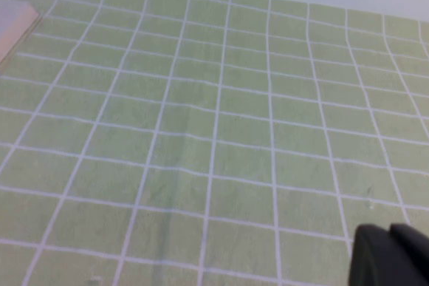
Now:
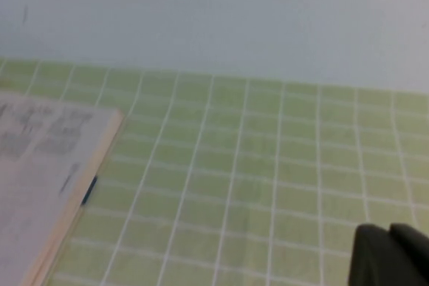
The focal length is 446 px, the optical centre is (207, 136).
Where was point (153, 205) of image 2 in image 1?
[68, 102]
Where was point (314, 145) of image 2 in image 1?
[264, 55]
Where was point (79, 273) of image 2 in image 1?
out of view
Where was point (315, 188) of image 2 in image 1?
[265, 95]
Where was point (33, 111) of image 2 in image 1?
out of view
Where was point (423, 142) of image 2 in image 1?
[381, 58]
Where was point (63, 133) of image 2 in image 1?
out of view
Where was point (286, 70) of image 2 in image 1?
out of view
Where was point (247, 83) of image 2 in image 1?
out of view
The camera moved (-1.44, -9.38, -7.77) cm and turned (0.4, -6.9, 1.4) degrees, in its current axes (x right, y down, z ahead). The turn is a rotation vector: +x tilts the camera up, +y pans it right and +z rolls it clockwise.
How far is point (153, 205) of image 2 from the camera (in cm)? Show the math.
Match in image 1: (68, 102)
Lens distortion: small
With the camera's turn undone = (68, 102) rotated by (-0.4, 6.9, -1.4) degrees = (124, 109)
Disparity in y = 109 - 205 = -96 px
Pixels from centre = 109 - 136 = -27 px
Depth = (focal length × move down - pixels from centre × move ahead) / disparity = (446 × (-9.38) - (-27) × (-7.77)) / (-96) = (-4183.48 - 209.79) / (-96) = -4393.27 / (-96) = 45.8 cm
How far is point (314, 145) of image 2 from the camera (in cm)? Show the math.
Match in image 1: (264, 55)
Lens distortion: small
With the camera's turn undone = (264, 55) rotated by (-0.4, 6.9, -1.4) degrees = (318, 54)
Disparity in y = 54 - 145 = -91 px
Pixels from centre = 54 - 136 = -82 px
Depth = (focal length × move down - pixels from centre × move ahead) / disparity = (446 × (-9.38) - (-82) × (-7.77)) / (-91) = (-4183.48 - 637.14) / (-91) = -4820.62 / (-91) = 53.0 cm
